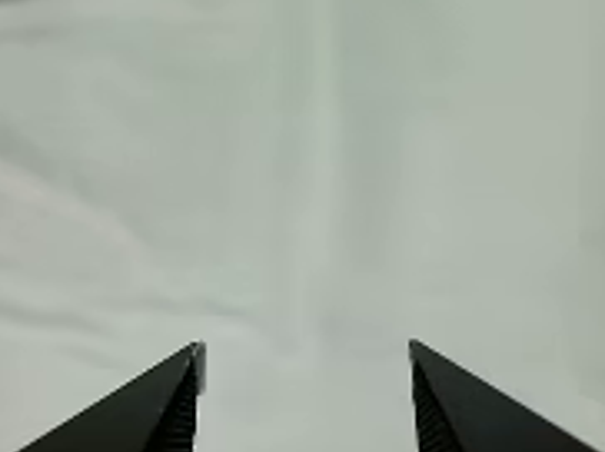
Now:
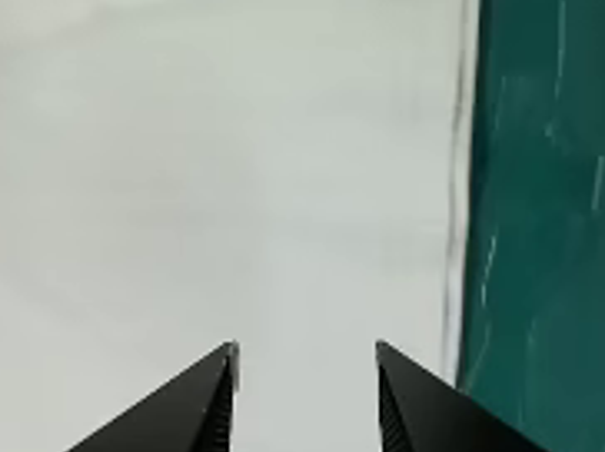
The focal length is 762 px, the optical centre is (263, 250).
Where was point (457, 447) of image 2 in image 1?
on the gripper
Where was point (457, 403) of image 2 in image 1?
on the gripper
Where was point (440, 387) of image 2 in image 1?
on the gripper
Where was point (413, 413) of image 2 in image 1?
on the gripper
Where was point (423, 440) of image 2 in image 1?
on the gripper
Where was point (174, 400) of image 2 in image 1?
on the gripper
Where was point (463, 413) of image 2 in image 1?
on the gripper
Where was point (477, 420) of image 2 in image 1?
on the gripper
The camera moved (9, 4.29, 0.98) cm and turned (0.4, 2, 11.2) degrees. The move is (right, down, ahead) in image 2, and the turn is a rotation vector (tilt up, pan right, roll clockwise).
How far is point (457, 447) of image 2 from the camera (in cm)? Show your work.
Match in image 1: it moves with the camera, so can't triangulate
Estimated depth: about 11.4 cm
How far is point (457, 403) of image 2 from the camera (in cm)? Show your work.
Match in image 1: it moves with the camera, so can't triangulate
Estimated depth: about 13.1 cm
